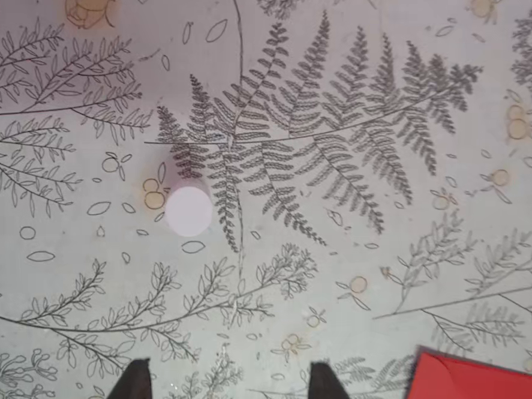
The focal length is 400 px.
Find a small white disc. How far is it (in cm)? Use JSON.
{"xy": [189, 211], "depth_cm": 16.2}
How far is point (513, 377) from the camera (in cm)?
20.9
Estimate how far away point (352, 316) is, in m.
0.196
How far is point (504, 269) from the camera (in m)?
0.204
